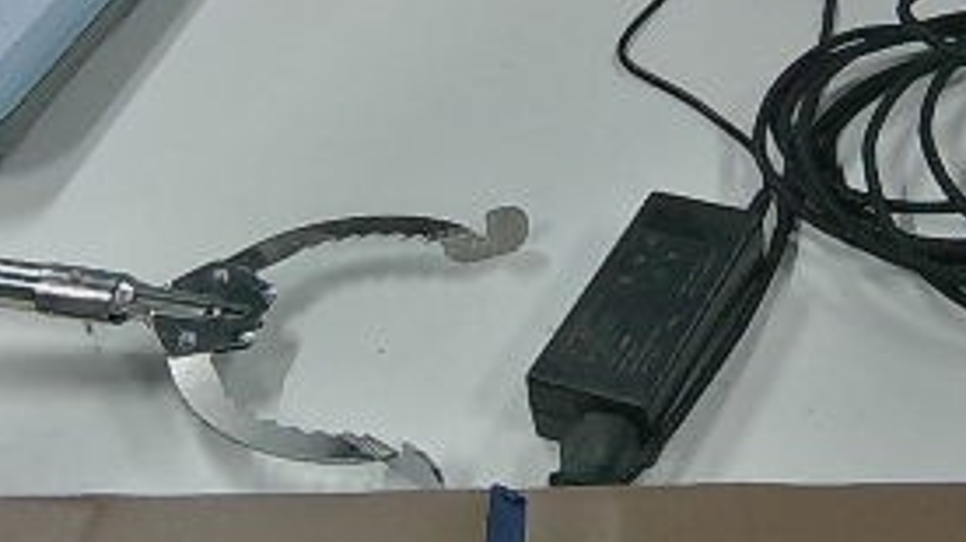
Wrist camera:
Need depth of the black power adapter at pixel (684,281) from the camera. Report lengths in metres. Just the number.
0.567
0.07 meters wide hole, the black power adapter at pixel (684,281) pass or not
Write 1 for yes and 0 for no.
1
